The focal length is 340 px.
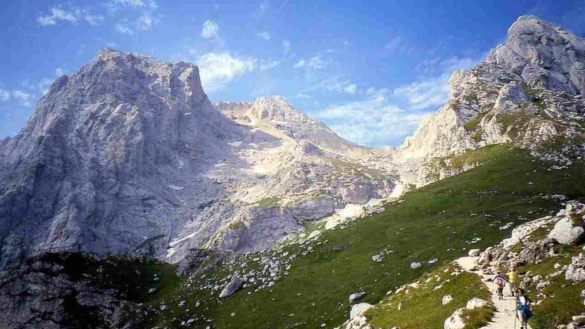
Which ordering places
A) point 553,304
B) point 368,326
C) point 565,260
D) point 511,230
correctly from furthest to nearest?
point 511,230
point 368,326
point 565,260
point 553,304

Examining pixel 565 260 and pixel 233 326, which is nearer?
pixel 565 260

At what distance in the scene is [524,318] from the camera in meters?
22.8

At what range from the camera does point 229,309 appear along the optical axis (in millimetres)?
76312

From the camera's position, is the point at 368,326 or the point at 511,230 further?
the point at 511,230

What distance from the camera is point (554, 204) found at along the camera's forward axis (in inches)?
3103

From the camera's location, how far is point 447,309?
102 ft

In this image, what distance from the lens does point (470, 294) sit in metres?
31.3

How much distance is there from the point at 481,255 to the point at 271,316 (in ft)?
137

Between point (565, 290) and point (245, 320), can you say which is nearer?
point (565, 290)

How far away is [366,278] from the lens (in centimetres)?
6856

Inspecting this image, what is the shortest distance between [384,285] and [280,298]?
24206mm

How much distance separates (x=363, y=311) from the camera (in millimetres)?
40594

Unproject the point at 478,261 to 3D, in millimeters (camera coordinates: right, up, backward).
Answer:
(21491, -11234, -39281)

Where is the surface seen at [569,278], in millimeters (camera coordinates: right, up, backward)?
(21466, -8866, -26297)

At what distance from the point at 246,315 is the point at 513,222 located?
59.3m

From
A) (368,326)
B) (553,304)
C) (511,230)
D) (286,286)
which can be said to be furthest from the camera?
(286,286)

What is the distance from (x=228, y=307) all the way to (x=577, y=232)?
219 ft

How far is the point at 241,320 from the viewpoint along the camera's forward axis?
69.1 m

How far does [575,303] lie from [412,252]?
5187 centimetres

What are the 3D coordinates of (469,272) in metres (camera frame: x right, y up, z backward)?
(19.28, -11.75, -37.06)

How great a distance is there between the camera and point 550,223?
128 ft

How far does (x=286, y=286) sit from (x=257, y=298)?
7014mm
